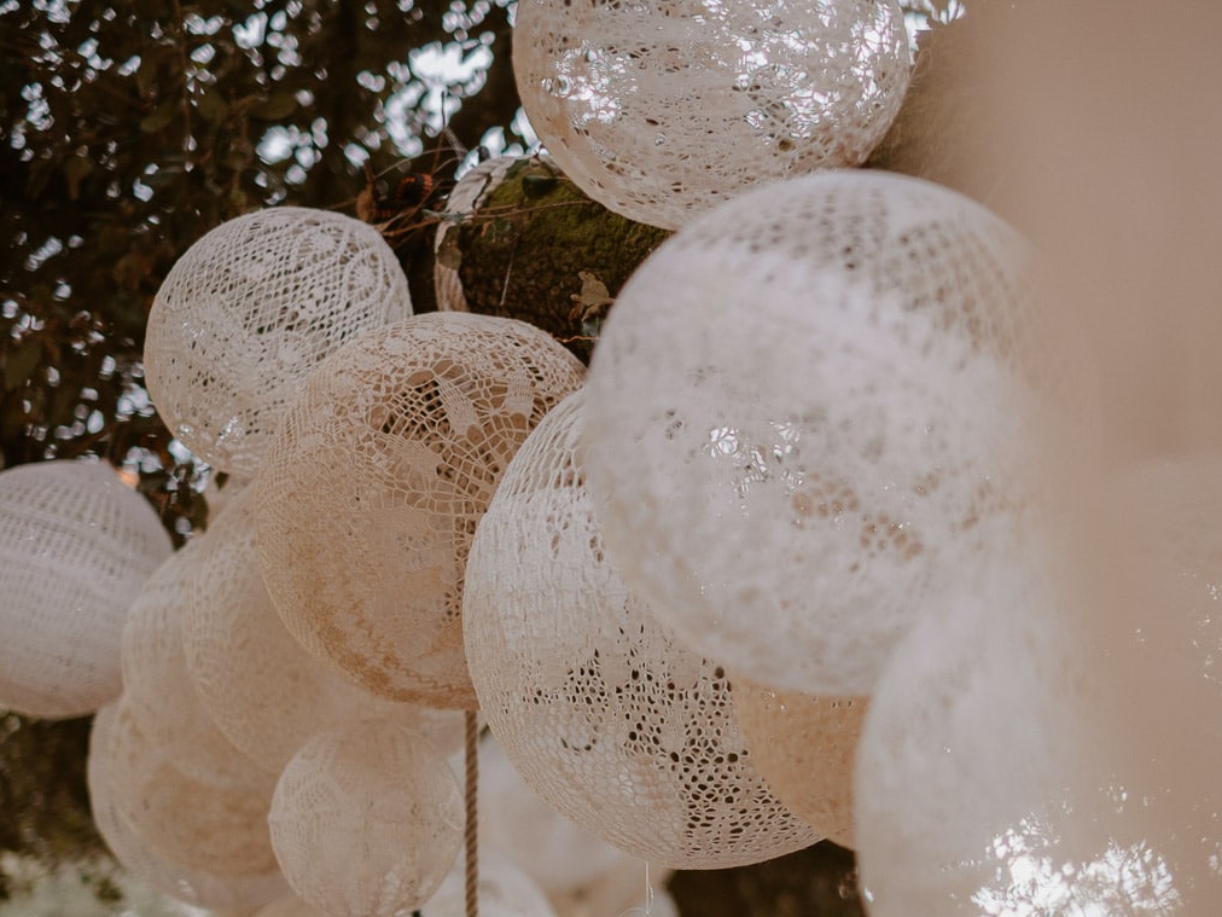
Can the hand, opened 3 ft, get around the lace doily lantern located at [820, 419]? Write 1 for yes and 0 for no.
1
